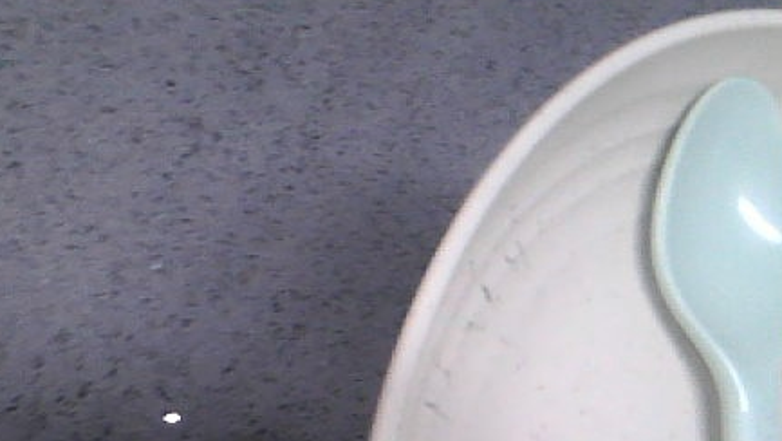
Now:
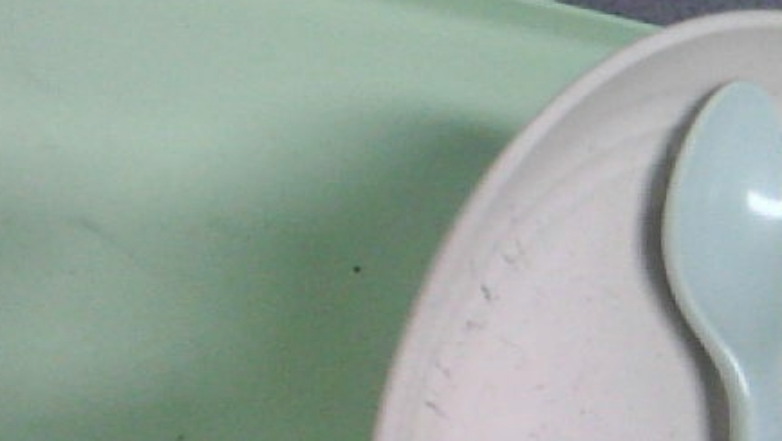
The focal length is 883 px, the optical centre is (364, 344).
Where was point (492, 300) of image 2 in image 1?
moved
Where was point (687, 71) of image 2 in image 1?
moved
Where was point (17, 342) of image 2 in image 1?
hidden
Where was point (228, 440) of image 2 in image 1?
out of view
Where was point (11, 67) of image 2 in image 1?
hidden
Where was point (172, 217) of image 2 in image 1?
out of view
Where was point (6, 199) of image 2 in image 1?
hidden
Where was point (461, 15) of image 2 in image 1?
out of view
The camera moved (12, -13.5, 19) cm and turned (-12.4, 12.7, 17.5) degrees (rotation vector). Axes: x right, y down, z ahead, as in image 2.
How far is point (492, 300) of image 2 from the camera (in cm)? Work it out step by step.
Match in image 1: it moved, so can't triangulate
Depth by eye ~ 14.8 cm
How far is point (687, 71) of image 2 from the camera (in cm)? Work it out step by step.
Match in image 1: it moved, so can't triangulate
Depth by eye ~ 16.0 cm
